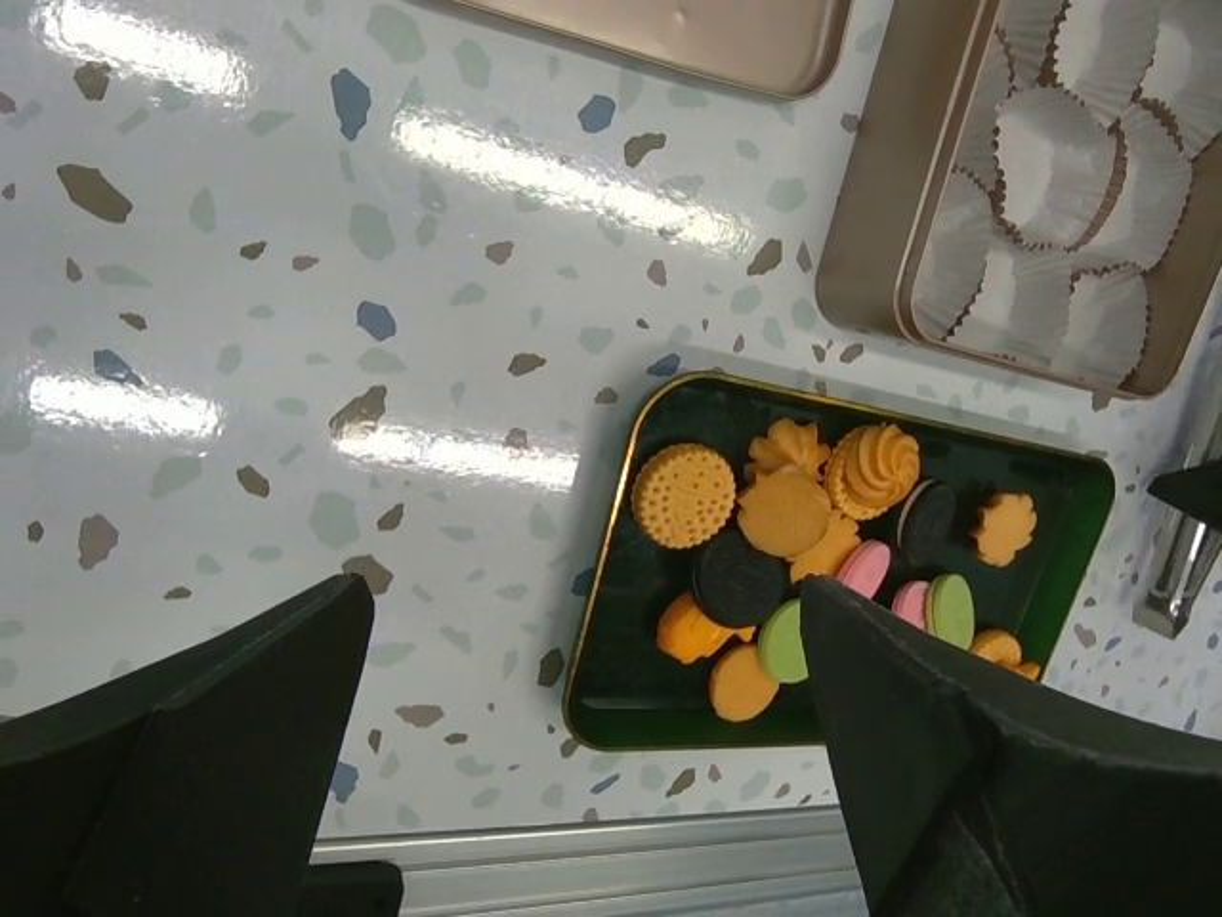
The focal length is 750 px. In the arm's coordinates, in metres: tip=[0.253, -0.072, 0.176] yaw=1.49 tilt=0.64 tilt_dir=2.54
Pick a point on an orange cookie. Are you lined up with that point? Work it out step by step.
Orange cookie: at (684, 486)
Going straight down, the gripper lands at: (451, 411)
Gap right in the image ≈ 0.096 m
Gap up in the image ≈ -0.037 m
Image right, in the arm's axes = (cos(yaw), sin(yaw)) = (cos(1.49), sin(1.49)) = (0.081, 0.997)
Image up, in the arm's axes = (-sin(yaw), cos(yaw)) = (-0.997, 0.081)
Move = gap right · image right + gap up · image up = 0.096 · (0.081, 0.997) + (-0.037) · (-0.997, 0.081) = (0.045, 0.093) m
Target = tip + move = (0.253, -0.072) + (0.045, 0.093) = (0.298, 0.021) m
Length of the move = √(0.045² + 0.093²) = 0.103 m
Lined up (within 0.02 m)? 0.103 ≥ 0.02, so no
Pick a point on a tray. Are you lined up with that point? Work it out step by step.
Tray: at (631, 698)
Going straight down, the gripper lands at: (451, 411)
Gap right in the image ≈ 0.079 m
Gap up in the image ≈ -0.150 m
Image right, in the arm's axes = (cos(yaw), sin(yaw)) = (cos(1.49), sin(1.49)) = (0.081, 0.997)
Image up, in the arm's axes = (-sin(yaw), cos(yaw)) = (-0.997, 0.081)
Move = gap right · image right + gap up · image up = 0.079 · (0.081, 0.997) + (-0.150) · (-0.997, 0.081) = (0.156, 0.067) m
Target = tip + move = (0.253, -0.072) + (0.156, 0.067) = (0.409, -0.005) m
Length of the move = √(0.156² + 0.067²) = 0.170 m
Lined up (within 0.02 m)? 0.170 ≥ 0.02, so no
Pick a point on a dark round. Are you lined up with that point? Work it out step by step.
Dark round: at (739, 583)
Going straight down, the gripper lands at: (451, 411)
Gap right in the image ≈ 0.120 m
Gap up in the image ≈ -0.083 m
Image right, in the arm's axes = (cos(yaw), sin(yaw)) = (cos(1.49), sin(1.49)) = (0.081, 0.997)
Image up, in the arm's axes = (-sin(yaw), cos(yaw)) = (-0.997, 0.081)
Move = gap right · image right + gap up · image up = 0.120 · (0.081, 0.997) + (-0.083) · (-0.997, 0.081) = (0.092, 0.113) m
Target = tip + move = (0.253, -0.072) + (0.092, 0.113) = (0.345, 0.041) m
Length of the move = √(0.092² + 0.113²) = 0.146 m
Lined up (within 0.02 m)? 0.146 ≥ 0.02, so no
